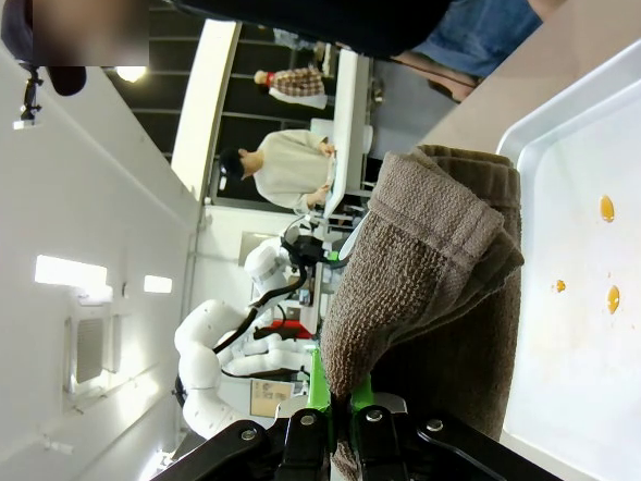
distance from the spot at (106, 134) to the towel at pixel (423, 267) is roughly 3.22 m
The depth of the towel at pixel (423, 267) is 0.11 m.
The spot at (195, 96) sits 5.48 m from the camera.
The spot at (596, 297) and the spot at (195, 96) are 6.02 m apart.
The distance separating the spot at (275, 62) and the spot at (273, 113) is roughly 0.88 m.
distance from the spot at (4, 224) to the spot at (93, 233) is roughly 1.04 m
